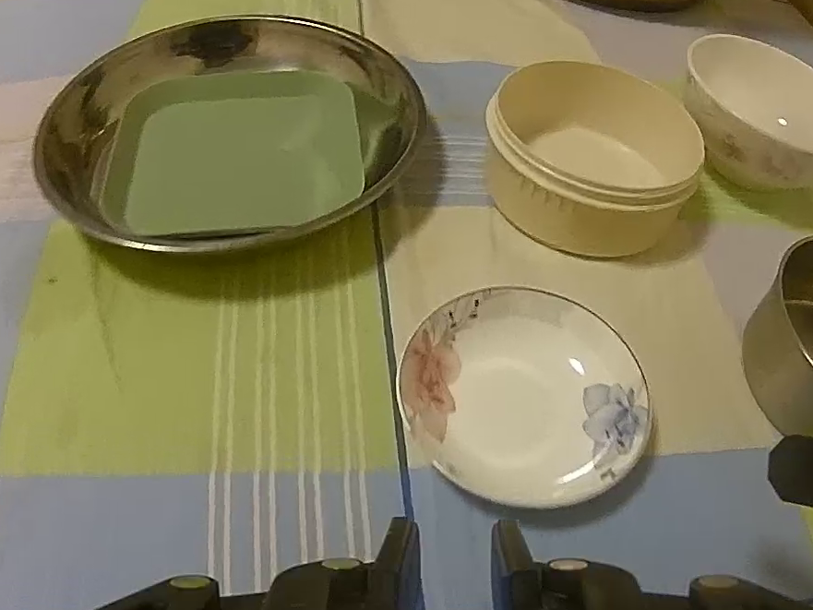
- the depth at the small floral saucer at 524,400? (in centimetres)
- 30.0 centimetres.
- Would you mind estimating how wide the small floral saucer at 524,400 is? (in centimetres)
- 10.4 centimetres.
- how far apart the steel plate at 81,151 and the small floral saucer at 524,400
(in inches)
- 10.8 inches.
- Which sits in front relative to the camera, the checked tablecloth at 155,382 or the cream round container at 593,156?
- The checked tablecloth.
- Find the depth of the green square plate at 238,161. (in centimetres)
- 36.1 centimetres.
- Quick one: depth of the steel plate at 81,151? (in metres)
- 0.327 metres.
